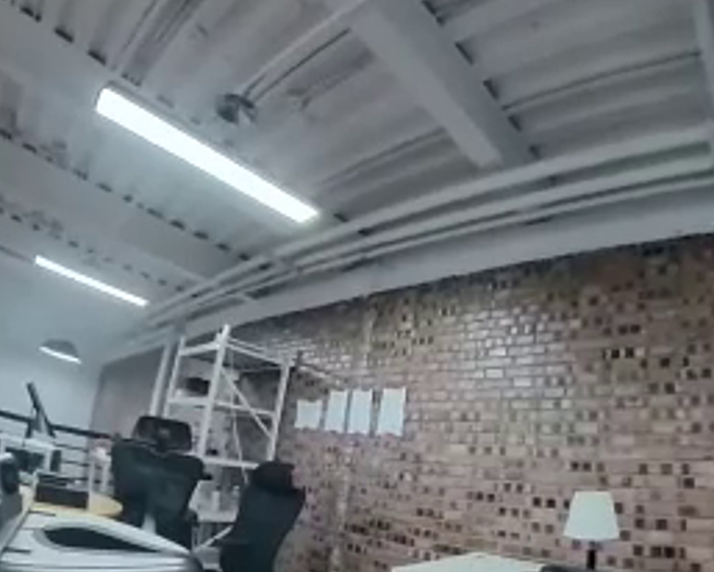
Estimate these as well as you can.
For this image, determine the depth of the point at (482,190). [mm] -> 1983mm
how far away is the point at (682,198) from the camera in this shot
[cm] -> 161.2cm
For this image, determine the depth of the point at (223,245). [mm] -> 4237mm
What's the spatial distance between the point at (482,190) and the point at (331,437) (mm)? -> 1836mm
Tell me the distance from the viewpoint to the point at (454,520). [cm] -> 187.5cm
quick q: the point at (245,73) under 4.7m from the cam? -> Yes
